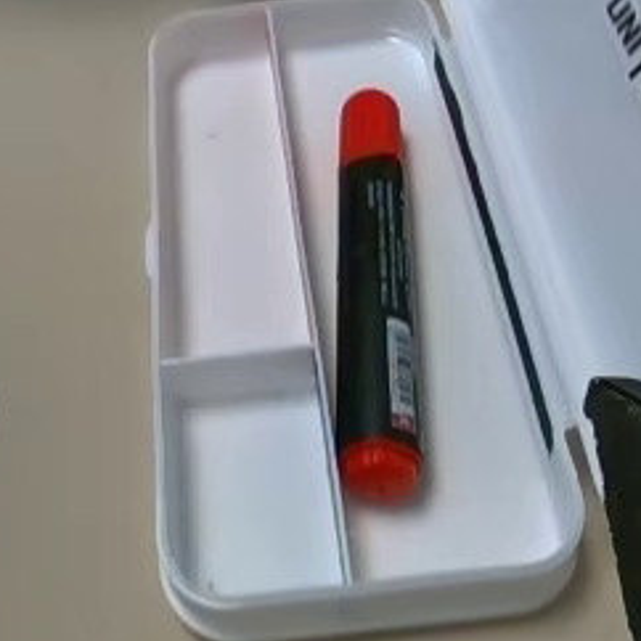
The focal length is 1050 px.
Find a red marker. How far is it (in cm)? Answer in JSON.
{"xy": [377, 417], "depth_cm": 21.2}
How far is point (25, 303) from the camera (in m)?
0.269
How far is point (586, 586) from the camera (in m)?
0.198
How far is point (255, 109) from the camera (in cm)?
30.0
